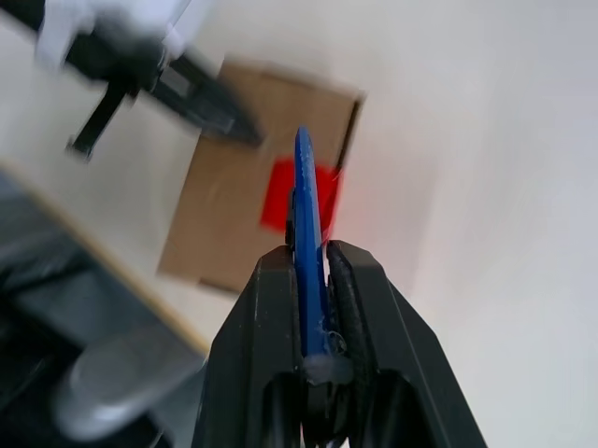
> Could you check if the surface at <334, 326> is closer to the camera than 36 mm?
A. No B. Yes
A. No
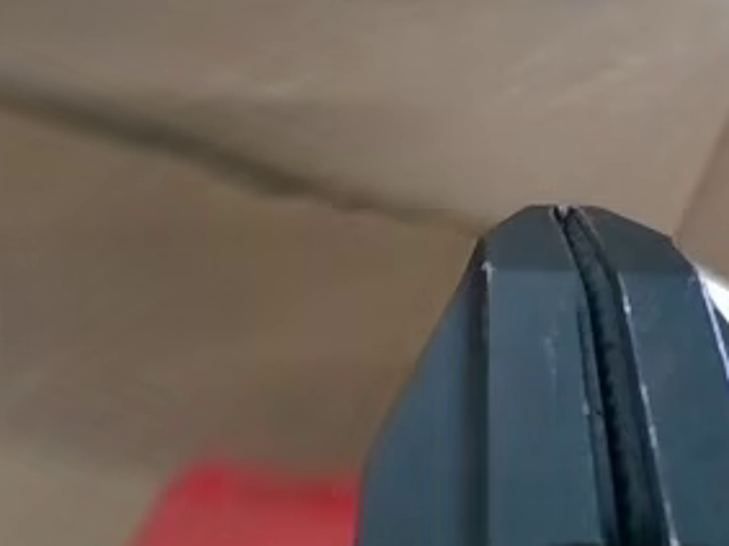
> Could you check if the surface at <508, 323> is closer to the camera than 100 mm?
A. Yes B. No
A. Yes
